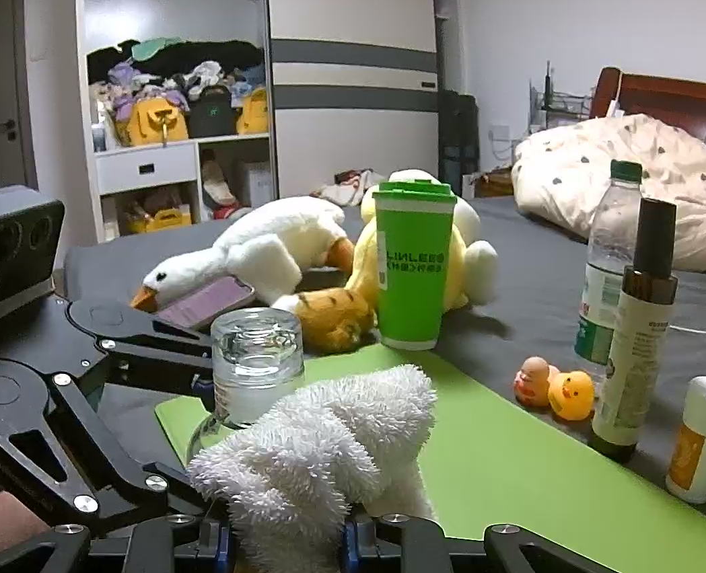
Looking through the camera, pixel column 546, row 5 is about 2.16 m away.
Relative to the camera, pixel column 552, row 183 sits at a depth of 1.15 m.
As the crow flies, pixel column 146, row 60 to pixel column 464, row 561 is 2.70 m.
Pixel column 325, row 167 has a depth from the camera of 2.56 m.
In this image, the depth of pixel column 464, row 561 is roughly 0.09 m.
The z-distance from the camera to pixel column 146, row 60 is 2.25 m.
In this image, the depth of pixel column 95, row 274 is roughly 0.81 m.
